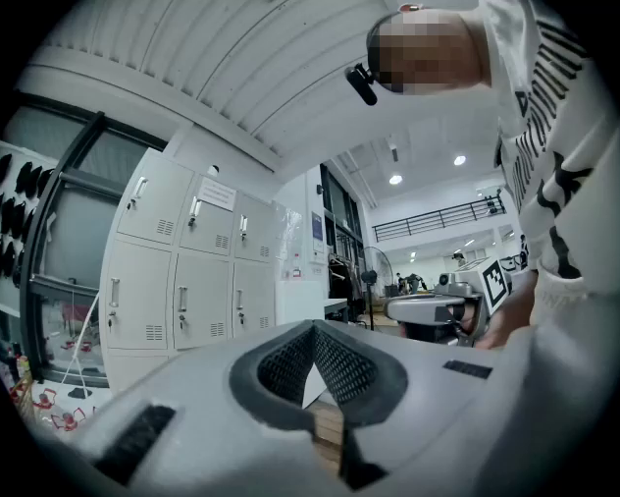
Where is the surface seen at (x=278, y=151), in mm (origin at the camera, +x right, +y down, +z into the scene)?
(-446, -1338, 1824)

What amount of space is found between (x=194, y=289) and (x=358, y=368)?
77.1cm

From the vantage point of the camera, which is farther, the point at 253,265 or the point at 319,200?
the point at 319,200

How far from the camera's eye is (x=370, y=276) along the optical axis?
6.067ft

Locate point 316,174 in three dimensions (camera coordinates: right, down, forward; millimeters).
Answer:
(143, -1739, 3261)

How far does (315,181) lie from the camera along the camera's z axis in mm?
3102

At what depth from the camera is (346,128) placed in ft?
4.58

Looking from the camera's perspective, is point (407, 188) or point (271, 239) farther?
point (407, 188)

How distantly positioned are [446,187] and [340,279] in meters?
6.73

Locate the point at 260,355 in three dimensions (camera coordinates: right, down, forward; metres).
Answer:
(-0.024, 0.052, 0.061)

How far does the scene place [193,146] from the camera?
3.522ft

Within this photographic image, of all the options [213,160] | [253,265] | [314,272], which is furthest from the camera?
[314,272]

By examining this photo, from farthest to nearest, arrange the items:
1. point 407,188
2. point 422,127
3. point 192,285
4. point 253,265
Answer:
point 407,188 > point 422,127 > point 253,265 > point 192,285

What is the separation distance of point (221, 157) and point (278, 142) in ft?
2.50

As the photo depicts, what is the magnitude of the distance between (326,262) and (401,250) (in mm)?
4743

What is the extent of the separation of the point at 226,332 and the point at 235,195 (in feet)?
2.62

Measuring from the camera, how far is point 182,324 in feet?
1.60

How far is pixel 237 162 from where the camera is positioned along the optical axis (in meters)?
1.51

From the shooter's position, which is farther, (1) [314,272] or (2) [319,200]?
(2) [319,200]

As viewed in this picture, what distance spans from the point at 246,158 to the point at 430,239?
22.308ft

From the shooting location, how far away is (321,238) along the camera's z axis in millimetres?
2655

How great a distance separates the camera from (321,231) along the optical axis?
107.02 inches

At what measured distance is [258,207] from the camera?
1012 mm
